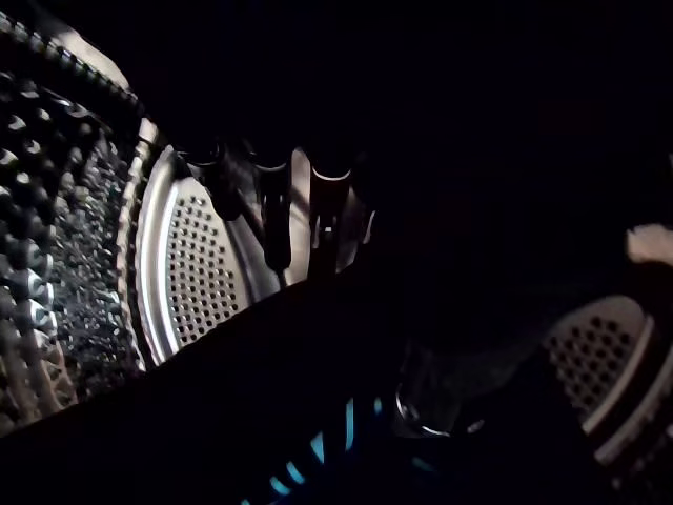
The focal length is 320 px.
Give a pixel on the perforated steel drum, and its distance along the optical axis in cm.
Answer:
(201, 274), 43.3 cm

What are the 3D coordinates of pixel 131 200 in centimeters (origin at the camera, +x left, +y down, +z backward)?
(24.2, -7.0, -36.2)

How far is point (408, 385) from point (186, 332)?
0.418 meters

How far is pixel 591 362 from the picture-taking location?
0.320m

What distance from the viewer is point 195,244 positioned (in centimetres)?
42.2

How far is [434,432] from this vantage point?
0.258ft

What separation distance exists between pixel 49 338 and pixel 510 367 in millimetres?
394

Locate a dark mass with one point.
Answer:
(315, 378)

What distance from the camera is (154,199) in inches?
14.98

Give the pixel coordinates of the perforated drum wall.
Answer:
[599, 348]

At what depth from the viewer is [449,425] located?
0.256 ft

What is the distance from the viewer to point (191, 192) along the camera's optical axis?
1.345ft

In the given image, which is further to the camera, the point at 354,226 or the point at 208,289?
the point at 208,289

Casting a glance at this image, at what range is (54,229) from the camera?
0.983ft

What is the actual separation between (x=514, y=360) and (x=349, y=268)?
4.5cm

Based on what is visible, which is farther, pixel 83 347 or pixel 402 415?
pixel 83 347

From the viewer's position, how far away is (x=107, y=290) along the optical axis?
0.356m

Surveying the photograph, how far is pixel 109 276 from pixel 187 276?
8.6 cm

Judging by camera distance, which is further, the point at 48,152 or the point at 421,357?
the point at 48,152

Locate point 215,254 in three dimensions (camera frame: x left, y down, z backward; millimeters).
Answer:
(179, -12, -436)
